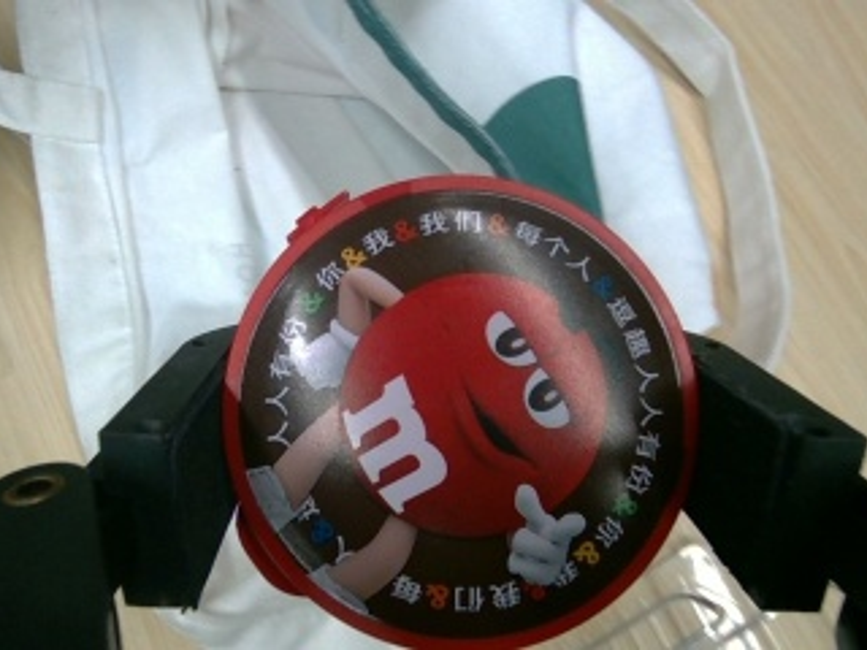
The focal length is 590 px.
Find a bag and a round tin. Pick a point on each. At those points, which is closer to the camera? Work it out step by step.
Bag: pixel (209, 112), depth ≈ 27.5 cm
Round tin: pixel (461, 415), depth ≈ 7.9 cm
Compare the depths: 7.9 < 27.5
Closer: round tin
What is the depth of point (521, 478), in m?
0.08
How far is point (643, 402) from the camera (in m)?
0.08
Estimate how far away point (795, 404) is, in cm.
7.0
